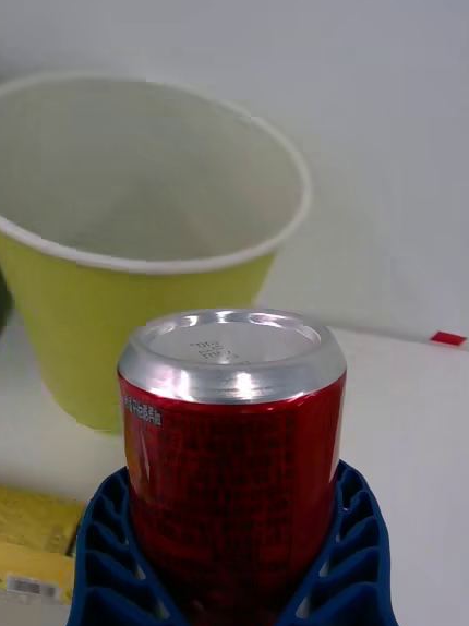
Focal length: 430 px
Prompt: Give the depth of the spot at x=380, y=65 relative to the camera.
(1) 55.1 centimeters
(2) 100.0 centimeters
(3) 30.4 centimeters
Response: (3) 30.4 centimeters

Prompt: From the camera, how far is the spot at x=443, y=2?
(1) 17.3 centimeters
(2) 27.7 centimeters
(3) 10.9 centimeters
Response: (2) 27.7 centimeters

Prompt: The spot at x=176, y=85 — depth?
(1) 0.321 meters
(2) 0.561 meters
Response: (1) 0.321 meters

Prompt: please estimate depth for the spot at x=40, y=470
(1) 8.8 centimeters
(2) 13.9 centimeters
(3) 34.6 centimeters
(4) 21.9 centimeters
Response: (3) 34.6 centimeters

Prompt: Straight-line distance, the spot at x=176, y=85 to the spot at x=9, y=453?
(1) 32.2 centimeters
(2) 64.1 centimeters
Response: (1) 32.2 centimeters

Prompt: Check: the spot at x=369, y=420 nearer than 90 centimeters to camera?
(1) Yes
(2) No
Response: (1) Yes

